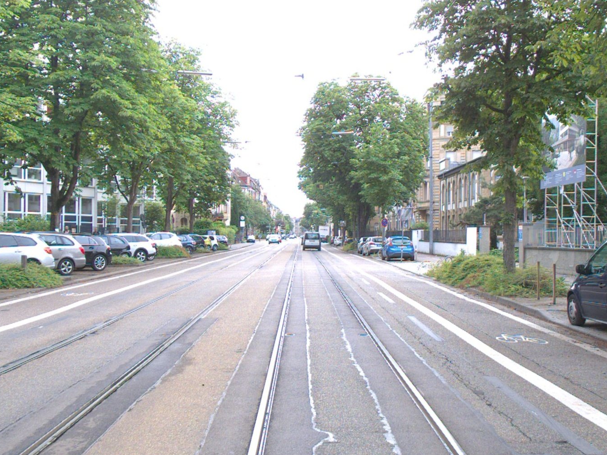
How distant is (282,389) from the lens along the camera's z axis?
7.38 meters

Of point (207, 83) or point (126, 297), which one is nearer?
point (126, 297)

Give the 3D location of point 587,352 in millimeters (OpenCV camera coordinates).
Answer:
(4068, 1706, 10353)

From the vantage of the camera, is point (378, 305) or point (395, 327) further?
point (378, 305)

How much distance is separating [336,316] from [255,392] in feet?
22.1

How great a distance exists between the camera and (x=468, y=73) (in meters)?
24.3

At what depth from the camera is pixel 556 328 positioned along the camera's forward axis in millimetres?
13249

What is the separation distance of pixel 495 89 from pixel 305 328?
13.2 metres

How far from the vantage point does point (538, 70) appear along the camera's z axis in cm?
2025

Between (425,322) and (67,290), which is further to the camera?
(67,290)

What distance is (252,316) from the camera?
13.9 meters

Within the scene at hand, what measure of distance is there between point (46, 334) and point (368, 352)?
522cm

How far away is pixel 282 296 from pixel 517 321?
630cm

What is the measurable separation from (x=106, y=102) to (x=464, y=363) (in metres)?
22.1

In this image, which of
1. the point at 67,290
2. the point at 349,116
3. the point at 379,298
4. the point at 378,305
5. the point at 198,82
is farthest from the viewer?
the point at 349,116

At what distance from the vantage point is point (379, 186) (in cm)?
5299

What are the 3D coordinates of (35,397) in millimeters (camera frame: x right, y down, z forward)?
(-2496, 1514, 6819)

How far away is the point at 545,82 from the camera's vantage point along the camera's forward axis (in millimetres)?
20300

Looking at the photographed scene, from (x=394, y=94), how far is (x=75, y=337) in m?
62.1

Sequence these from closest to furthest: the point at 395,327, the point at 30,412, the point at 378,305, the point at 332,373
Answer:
the point at 30,412 < the point at 332,373 < the point at 395,327 < the point at 378,305

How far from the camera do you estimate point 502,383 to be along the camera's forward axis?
766cm

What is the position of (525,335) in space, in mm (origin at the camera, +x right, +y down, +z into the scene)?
(3662, 1689, 11952)

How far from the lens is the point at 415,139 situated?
233 feet
